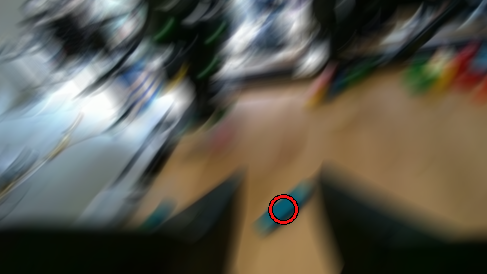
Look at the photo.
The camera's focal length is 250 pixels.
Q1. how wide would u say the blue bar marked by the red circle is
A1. 2.7 cm

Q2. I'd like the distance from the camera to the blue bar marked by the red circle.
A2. 35.1 cm

